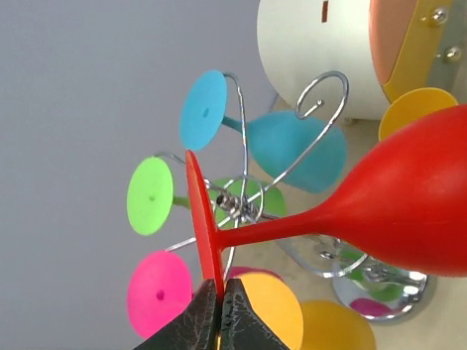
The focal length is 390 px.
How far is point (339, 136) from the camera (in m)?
0.42
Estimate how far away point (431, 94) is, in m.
0.41
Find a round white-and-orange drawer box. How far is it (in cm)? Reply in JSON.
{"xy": [390, 35], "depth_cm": 40.9}
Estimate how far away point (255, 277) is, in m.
0.27
